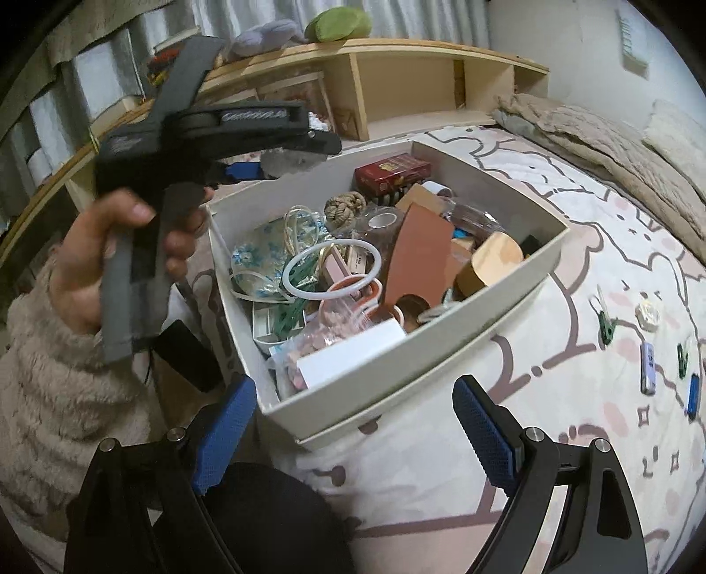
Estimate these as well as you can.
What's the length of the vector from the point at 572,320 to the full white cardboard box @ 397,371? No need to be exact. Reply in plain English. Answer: The 3D distance between the point at 572,320 and the full white cardboard box @ 397,371 comes to 10 inches.
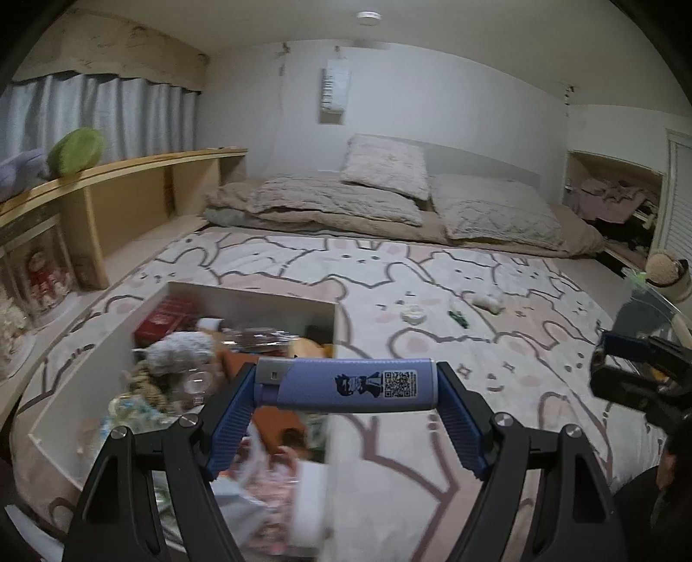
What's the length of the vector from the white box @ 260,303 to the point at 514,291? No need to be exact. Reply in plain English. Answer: The 3D distance between the white box @ 260,303 and the point at 514,291 comes to 27 inches.
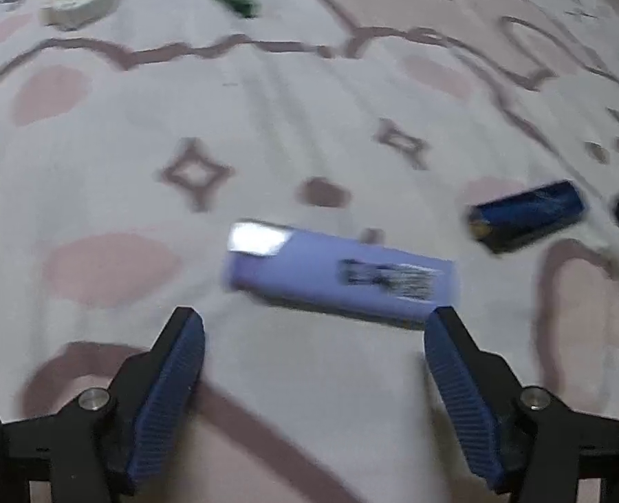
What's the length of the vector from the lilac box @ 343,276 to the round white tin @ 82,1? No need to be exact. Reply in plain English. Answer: The 3D distance between the lilac box @ 343,276 and the round white tin @ 82,1 comes to 9 inches.
